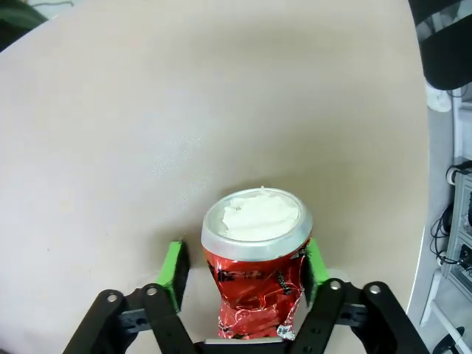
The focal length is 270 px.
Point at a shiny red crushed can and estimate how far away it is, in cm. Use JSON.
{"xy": [256, 273], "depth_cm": 11.3}
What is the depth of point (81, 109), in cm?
12.7
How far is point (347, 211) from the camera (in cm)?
14.5
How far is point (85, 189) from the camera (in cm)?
14.1
